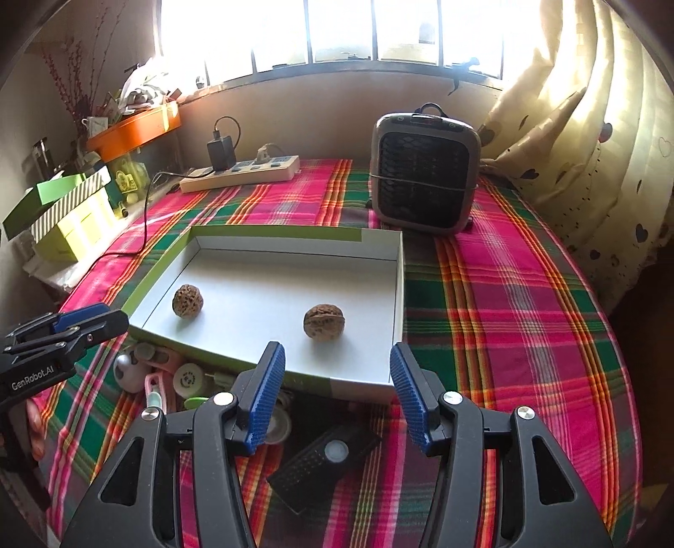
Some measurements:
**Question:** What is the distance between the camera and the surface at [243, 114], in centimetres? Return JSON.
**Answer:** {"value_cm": 49.5}

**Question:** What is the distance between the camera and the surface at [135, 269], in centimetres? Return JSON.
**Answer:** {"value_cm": 27.9}

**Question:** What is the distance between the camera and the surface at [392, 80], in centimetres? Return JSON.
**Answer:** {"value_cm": 39.7}

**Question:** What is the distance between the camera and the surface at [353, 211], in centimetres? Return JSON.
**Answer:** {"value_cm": 32.5}

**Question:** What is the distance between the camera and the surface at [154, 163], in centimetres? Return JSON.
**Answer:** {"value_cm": 48.1}

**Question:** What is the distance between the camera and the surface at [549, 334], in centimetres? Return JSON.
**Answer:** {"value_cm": 17.2}

